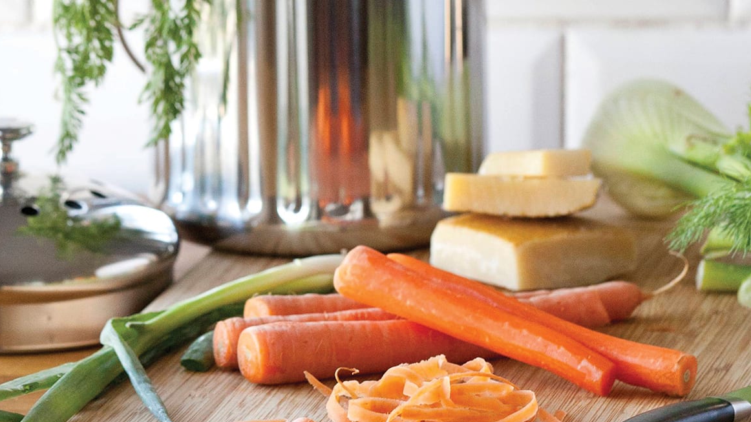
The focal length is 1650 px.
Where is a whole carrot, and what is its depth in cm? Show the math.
Location: (611, 347)
Edges: (344, 263), (691, 381)
Apparent size = √((691 − 344)² + (381 − 263)²) = 367 px
True size ≈ 19.8 cm
Distance from the camera = focal length × true size / apparent size = 1650 × 19.8 / 367 = 89.0 cm
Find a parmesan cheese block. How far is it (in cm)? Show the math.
Location: (532, 249)
Edges: (431, 247), (636, 256)
Apparent size = √((636 − 431)² + (256 − 247)²) = 205 px
True size ≈ 13.6 cm
Distance from the camera = focal length × true size / apparent size = 1650 × 13.6 / 205 = 109.5 cm
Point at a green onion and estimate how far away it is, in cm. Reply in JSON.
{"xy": [140, 345], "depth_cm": 91.8}
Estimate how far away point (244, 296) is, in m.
1.001
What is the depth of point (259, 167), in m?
1.118
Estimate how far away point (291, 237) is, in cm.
113.4
